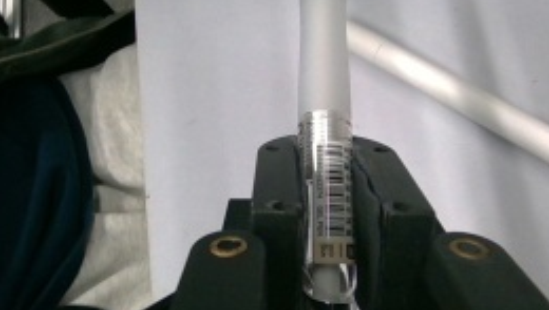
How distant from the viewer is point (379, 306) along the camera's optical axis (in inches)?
3.02

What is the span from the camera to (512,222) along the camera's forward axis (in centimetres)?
18.1

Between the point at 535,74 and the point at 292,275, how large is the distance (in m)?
0.161

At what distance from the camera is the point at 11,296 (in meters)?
0.343

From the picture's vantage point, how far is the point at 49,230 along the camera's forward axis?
1.175 ft

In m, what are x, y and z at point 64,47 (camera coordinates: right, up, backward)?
(-0.195, 0.100, -0.422)

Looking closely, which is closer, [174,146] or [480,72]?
[480,72]

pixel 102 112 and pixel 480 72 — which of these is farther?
pixel 102 112

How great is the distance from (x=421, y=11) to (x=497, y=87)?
0.050 metres

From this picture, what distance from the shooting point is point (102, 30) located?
460 mm

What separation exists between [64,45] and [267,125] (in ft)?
0.935

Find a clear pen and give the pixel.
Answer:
(322, 53)

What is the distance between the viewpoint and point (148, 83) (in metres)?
0.260

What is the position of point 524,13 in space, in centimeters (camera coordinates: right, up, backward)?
(10.7, 6.1, -19.4)

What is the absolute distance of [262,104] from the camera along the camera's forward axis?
23.1 centimetres

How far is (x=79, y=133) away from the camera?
394 mm

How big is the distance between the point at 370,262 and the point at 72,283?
1.136ft

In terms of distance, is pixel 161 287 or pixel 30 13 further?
pixel 30 13
